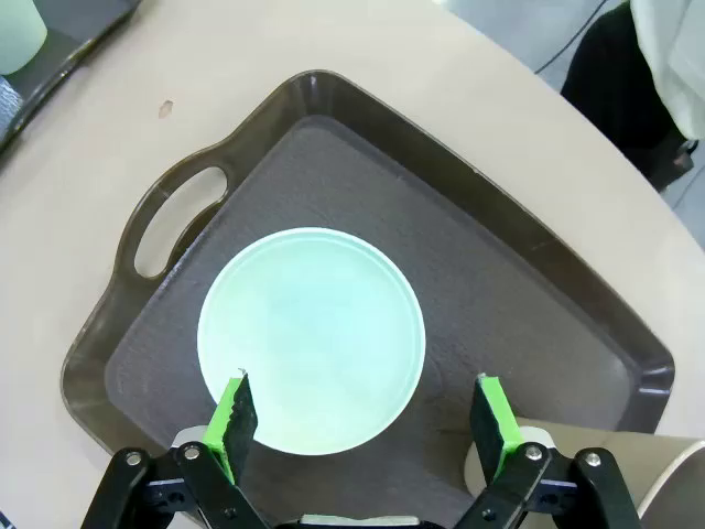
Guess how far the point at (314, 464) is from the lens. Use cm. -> 23.2 cm
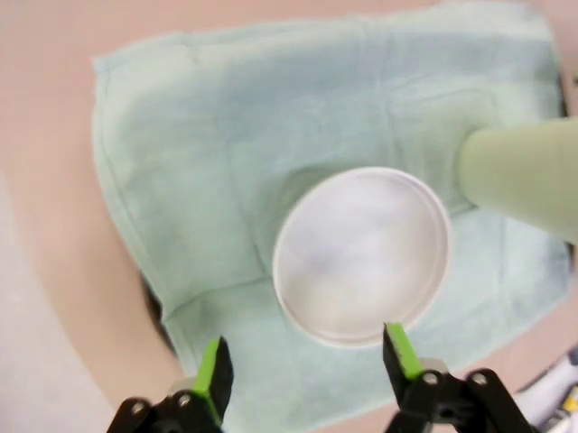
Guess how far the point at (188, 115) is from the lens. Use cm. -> 19.0 cm
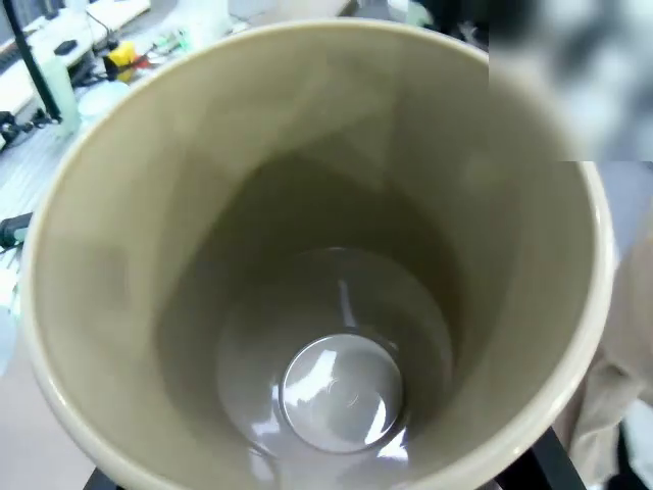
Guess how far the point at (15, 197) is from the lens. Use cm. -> 51.7 cm
